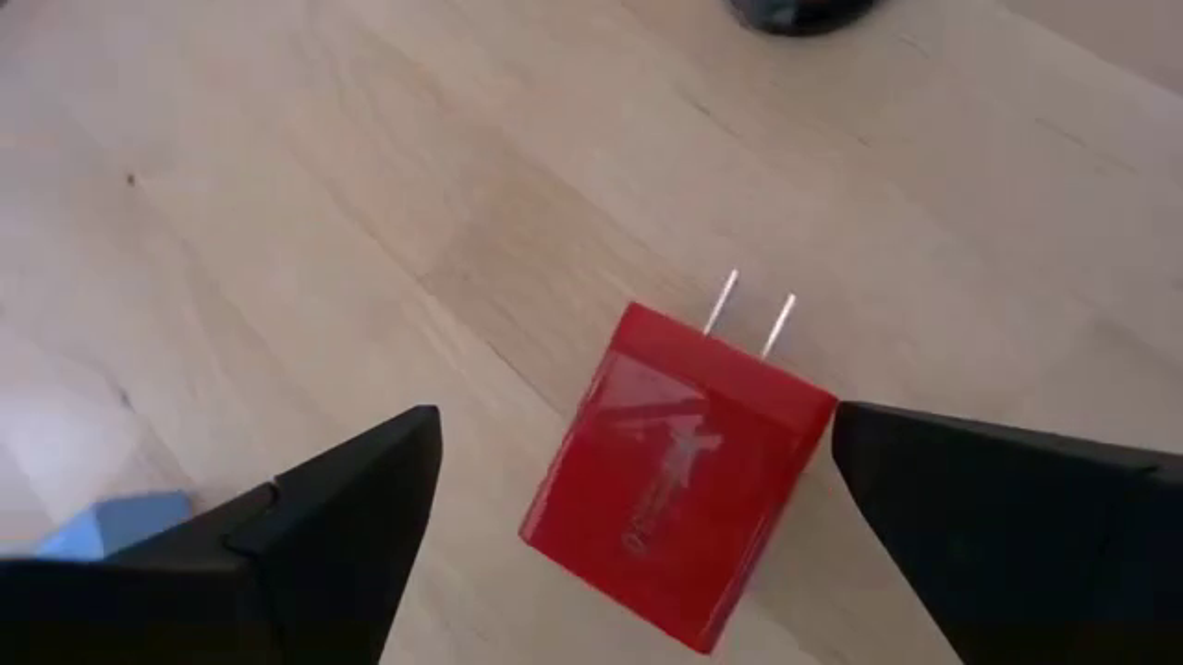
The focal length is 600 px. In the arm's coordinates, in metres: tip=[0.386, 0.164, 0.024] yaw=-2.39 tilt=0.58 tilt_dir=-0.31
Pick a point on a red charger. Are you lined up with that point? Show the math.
Red charger: at (695, 431)
Going straight down, the gripper lands at: (658, 431)
Offset right in the image: about 0.007 m
Offset up in the image: about 0.000 m
Image right, in the arm's axes = (cos(yaw), sin(yaw)) = (cos(-2.39), sin(-2.39)) = (-0.731, -0.683)
Image up, in the arm's axes = (-sin(yaw), cos(yaw)) = (0.683, -0.731)
Move = offset right * image right + offset up * image up = 0.007 * (-0.731, -0.683) + 0.000 * (0.683, -0.731) = (-0.005, -0.005) m
Goal = tip + move = (0.386, 0.164) + (-0.005, -0.005) = (0.381, 0.159) m
Distance to move = sqrt((-0.005)^2 + (-0.005)^2) = 0.007 m
Lined up (within 0.02 m)? 0.007 < 0.02, so yes
